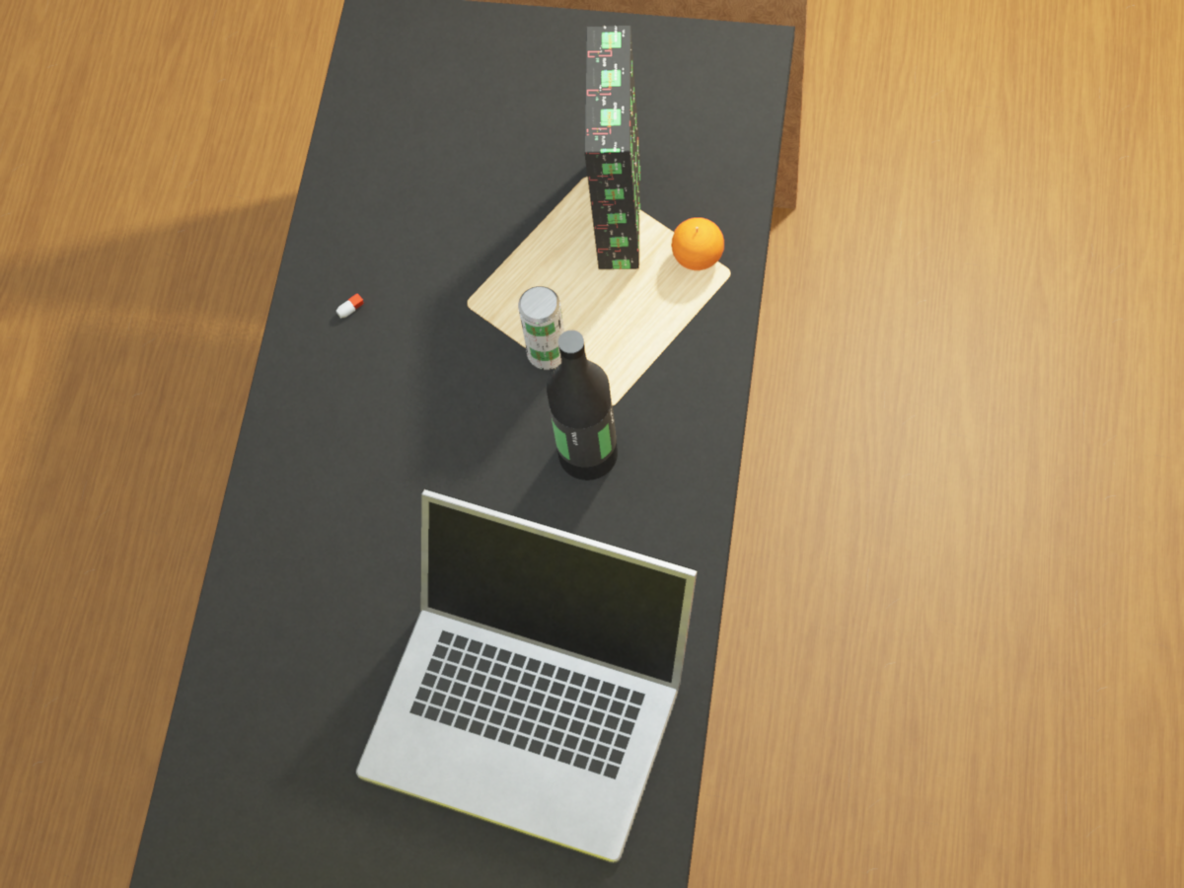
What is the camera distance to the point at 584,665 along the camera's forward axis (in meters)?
2.433

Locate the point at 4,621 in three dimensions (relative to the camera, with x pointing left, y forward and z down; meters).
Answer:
(0.931, 3.188, 0.281)

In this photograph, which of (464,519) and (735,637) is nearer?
(464,519)

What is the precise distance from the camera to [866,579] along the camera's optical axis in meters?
3.126

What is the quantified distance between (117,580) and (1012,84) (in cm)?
173.7

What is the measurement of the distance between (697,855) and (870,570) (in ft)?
1.722

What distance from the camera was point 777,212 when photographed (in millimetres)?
3422

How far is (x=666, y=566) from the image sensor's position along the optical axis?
2278 millimetres

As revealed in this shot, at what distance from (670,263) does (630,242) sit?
0.086 meters

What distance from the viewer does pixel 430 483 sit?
2.563 m

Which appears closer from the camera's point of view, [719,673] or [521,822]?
[521,822]

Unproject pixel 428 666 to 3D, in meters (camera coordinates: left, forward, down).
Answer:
(0.198, 2.444, 0.270)

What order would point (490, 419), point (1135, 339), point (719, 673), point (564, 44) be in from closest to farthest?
point (490, 419) → point (564, 44) → point (719, 673) → point (1135, 339)

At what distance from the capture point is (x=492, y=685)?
2429 mm

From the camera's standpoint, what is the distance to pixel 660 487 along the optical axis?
2.541m

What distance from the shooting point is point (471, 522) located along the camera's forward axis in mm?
2339

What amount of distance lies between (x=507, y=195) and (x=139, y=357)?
926 millimetres

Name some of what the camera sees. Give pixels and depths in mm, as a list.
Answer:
- bottle [581, 411]: 2381 mm
- can [542, 326]: 2511 mm
